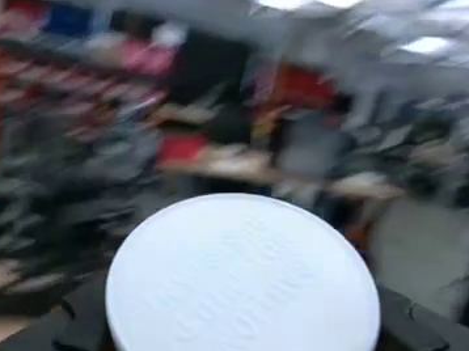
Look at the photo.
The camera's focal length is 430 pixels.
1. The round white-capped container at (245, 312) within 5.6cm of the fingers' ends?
yes
